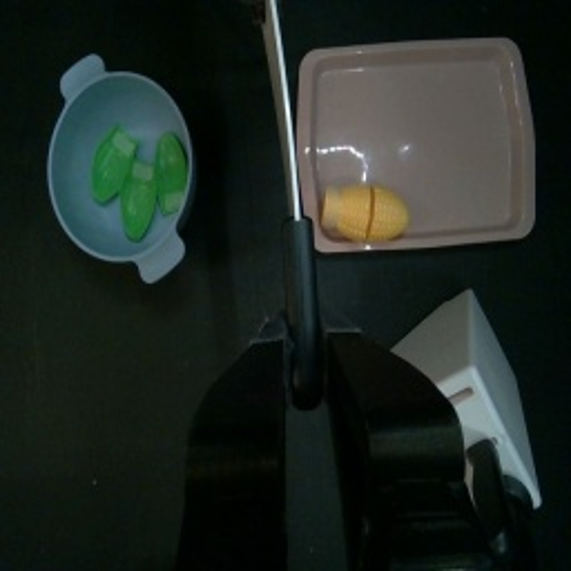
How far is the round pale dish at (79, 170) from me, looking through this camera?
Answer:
34.9 cm
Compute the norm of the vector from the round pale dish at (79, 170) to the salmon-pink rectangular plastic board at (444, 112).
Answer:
37.6 cm
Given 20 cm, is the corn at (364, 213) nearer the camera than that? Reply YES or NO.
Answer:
NO
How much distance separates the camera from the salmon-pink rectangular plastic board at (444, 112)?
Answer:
36.2 cm
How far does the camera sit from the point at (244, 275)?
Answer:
34.9 cm
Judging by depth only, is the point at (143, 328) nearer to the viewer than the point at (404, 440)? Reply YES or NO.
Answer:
NO
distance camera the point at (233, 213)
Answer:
35.5 cm
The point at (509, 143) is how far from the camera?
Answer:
36.0 cm
